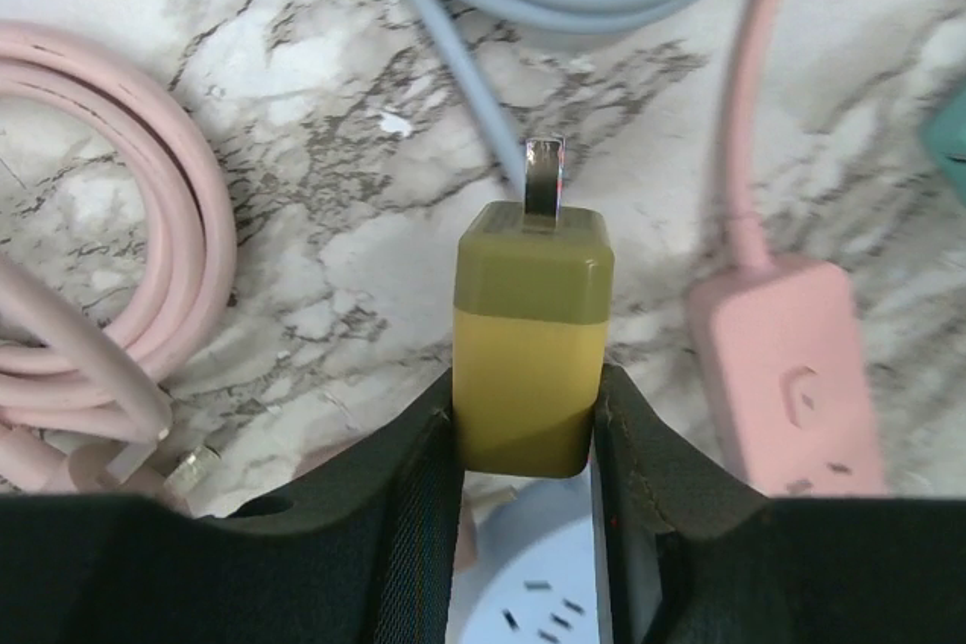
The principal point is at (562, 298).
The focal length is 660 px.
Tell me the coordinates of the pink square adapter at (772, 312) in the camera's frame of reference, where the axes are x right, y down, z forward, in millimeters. [60, 4, 188]
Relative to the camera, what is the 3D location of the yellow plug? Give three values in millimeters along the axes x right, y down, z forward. [-4, -7, 108]
